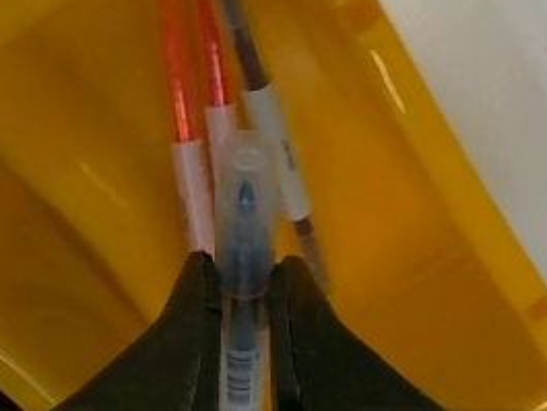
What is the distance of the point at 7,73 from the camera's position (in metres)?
0.232

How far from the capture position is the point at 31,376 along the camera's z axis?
19.0 centimetres

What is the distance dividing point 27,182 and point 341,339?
16.4 centimetres

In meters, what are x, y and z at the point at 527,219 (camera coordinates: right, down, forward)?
(0.088, 0.005, 0.283)

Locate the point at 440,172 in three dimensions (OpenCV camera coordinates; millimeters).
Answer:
(38, -8, 184)

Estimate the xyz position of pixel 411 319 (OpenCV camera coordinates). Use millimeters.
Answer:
(43, 35, 259)

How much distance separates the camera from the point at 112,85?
0.240 m

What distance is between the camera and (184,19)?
232mm

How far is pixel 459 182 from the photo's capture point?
18.6 centimetres

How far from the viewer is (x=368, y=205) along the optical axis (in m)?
0.268

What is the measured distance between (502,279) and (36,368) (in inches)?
4.45

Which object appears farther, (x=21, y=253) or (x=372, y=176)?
(x=372, y=176)

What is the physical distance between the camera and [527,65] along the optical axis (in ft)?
0.853

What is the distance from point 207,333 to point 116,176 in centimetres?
15.3

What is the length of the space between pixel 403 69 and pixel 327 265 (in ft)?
0.365

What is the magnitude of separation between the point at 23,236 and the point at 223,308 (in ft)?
0.351

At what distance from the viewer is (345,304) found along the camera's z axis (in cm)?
27.9

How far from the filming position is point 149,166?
25.3 cm

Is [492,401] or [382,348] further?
[382,348]

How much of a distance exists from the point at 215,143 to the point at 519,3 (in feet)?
0.343

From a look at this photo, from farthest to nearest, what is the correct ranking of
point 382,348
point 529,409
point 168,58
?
point 382,348 > point 168,58 > point 529,409

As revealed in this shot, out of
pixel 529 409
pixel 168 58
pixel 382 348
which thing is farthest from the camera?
pixel 382 348
